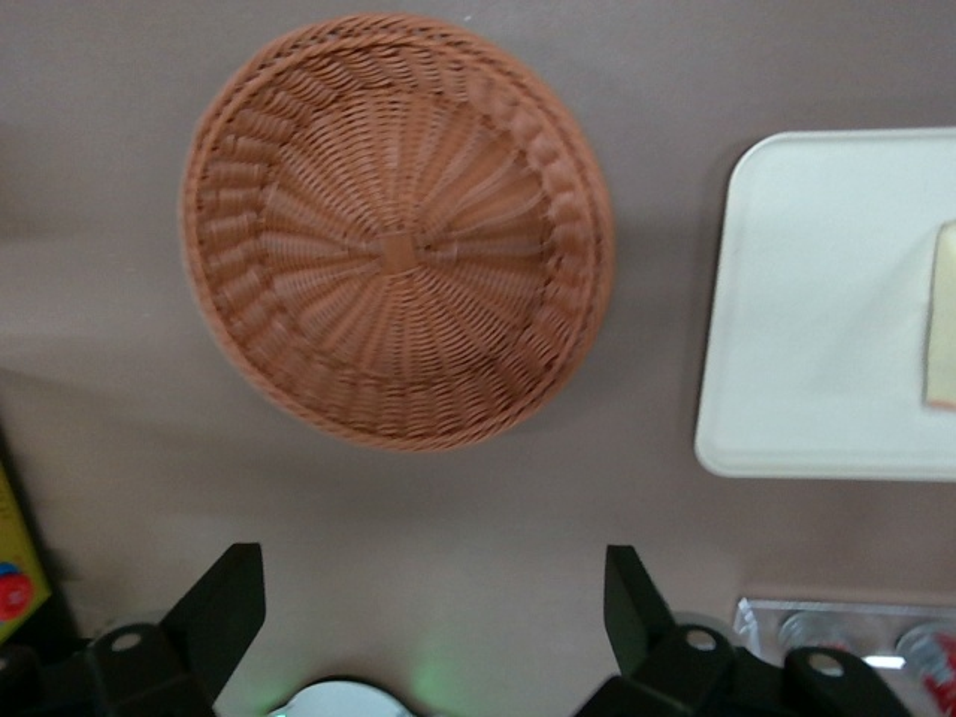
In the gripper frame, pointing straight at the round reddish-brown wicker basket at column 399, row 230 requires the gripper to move up.
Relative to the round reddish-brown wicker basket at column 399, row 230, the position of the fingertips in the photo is lower.
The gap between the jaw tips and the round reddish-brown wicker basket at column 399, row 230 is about 30 centimeters.
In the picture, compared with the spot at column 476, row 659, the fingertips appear higher.
